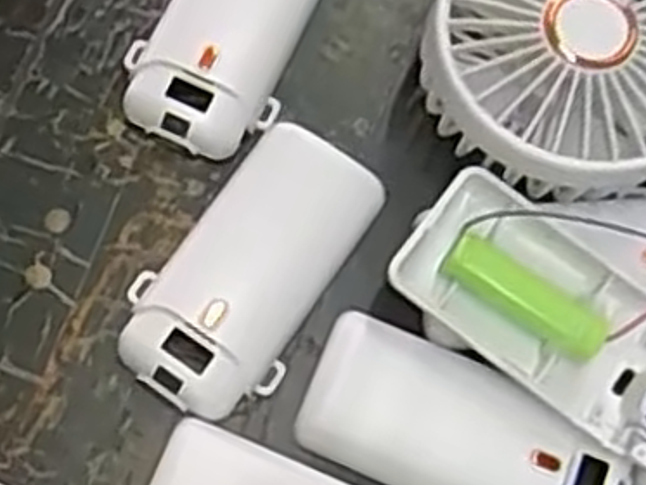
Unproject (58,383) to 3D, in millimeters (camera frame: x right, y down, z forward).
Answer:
(-80, 43, 336)

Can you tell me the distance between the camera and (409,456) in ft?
1.101

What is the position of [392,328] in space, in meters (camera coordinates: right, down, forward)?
(0.020, 0.026, 0.348)

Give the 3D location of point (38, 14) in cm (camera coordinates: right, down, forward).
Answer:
(-9.5, -7.7, 36.9)

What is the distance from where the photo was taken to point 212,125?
1.165 feet

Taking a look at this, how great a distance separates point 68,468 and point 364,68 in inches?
6.44

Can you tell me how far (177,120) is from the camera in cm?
35.5

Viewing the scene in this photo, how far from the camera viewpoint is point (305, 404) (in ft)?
1.122

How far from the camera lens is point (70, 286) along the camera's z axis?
0.346 m

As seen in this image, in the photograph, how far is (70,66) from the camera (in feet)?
1.203

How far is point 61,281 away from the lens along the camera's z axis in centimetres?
34.6

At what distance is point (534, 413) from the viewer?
1.112 ft

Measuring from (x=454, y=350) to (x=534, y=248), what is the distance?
0.038m

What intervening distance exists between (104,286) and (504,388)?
0.122 meters

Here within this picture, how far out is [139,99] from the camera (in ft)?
1.171

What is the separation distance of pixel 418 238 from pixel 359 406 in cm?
5.2

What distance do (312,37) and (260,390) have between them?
124 mm

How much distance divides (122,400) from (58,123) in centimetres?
9.3
